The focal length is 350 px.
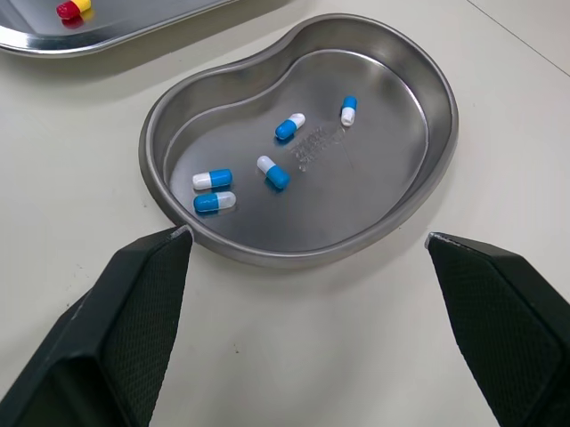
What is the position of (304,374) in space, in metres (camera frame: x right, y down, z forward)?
(0.007, 0.064, 0.139)

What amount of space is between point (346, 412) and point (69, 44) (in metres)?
0.20

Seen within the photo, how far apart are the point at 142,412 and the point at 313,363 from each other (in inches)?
3.44

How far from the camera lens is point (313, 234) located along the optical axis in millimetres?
167

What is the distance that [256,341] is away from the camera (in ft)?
0.46

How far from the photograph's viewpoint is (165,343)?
79mm

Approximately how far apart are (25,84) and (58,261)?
3.82 inches

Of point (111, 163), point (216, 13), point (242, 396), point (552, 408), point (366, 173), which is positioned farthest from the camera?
point (216, 13)

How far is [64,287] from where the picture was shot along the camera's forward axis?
14.0 cm

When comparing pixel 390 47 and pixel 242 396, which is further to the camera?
pixel 390 47

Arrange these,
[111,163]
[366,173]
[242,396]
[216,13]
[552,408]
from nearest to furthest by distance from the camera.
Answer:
[552,408]
[242,396]
[111,163]
[366,173]
[216,13]

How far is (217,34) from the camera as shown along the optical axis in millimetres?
211

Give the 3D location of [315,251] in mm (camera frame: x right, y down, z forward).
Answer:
(11, 14, 138)

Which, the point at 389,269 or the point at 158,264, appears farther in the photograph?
the point at 389,269

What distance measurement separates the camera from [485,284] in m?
0.07

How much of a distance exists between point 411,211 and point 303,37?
0.12 metres

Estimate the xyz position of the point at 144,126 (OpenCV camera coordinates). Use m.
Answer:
(-0.062, -0.039, 0.149)

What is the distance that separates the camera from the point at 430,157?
188mm

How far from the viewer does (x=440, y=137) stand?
19.0cm

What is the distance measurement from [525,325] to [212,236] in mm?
101

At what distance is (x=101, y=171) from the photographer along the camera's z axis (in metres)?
0.16

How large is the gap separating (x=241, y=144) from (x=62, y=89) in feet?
0.31

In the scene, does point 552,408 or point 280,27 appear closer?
point 552,408
